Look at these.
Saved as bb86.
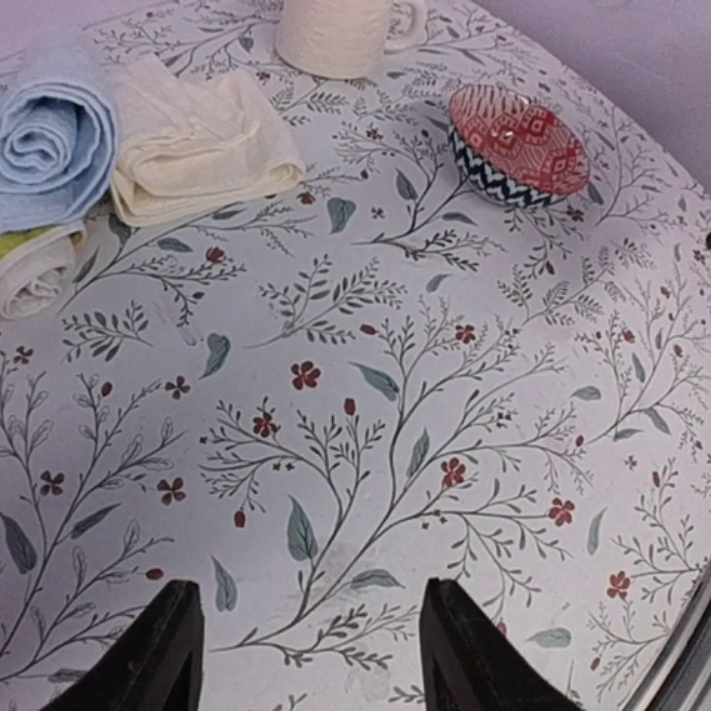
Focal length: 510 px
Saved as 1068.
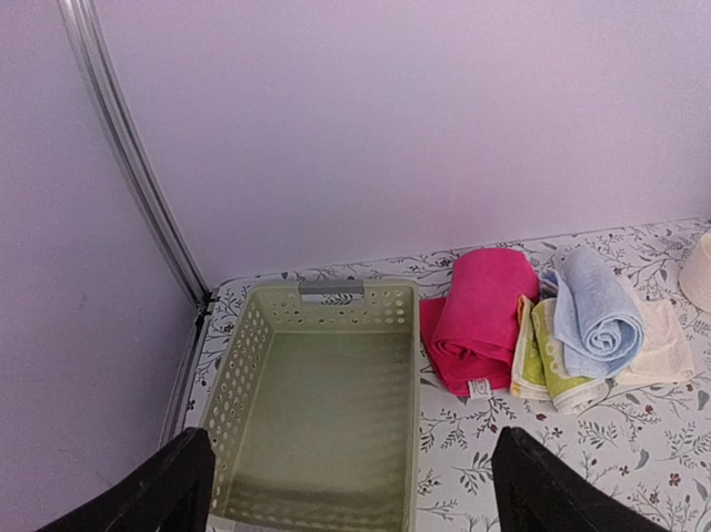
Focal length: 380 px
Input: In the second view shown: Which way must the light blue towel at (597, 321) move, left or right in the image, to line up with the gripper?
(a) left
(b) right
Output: a
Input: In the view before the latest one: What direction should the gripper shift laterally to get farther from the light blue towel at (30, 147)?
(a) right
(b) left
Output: a
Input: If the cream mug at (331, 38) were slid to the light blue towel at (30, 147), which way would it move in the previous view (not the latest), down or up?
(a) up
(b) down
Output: b
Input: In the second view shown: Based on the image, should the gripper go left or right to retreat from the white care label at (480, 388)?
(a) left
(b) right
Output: a
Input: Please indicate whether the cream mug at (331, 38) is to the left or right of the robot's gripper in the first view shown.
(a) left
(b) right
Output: b
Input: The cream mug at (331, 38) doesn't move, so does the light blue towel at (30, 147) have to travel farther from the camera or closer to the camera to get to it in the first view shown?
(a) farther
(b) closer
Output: a
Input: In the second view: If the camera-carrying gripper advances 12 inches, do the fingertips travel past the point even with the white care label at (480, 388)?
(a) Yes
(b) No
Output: a
